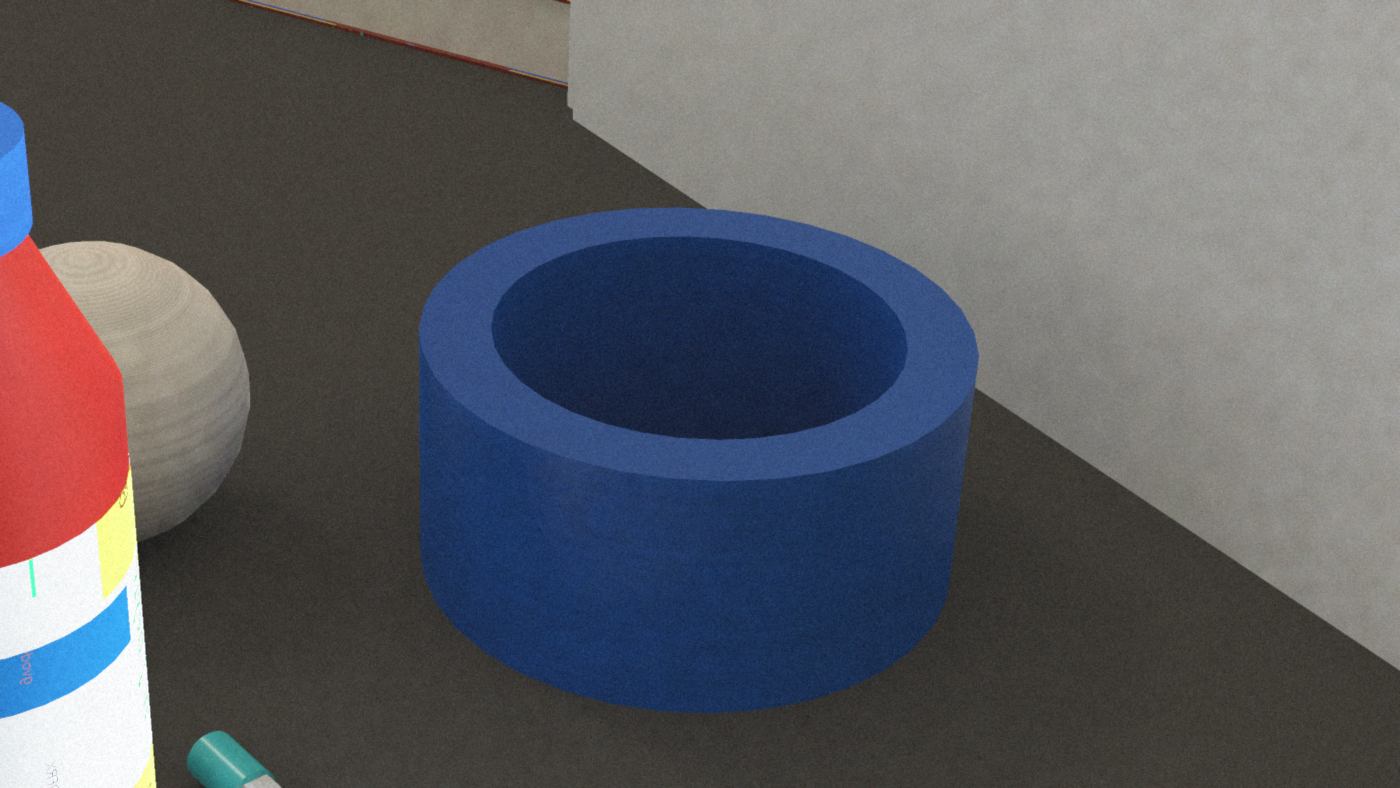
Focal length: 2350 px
1. Report the depth value at the spot at (507, 395).
40.5 cm
2. How far away from the viewer does the spot at (54, 160) sit?
58.6 cm
3. The spot at (770, 284): less than 78 cm from camera? Return a boolean.
true
4. Please tell me the depth of the spot at (1206, 151) as seen from the camera.
43.9 cm
5. Estimate the true distance between the spot at (507, 395) and the spot at (693, 169).
18.9 cm
6. For this image, is the camera closer to the spot at (468, 30) or not, when compared with the spot at (1019, 103)? Return a boolean.
false
7. How far away from the viewer does the spot at (693, 169) sit?
58.3 cm
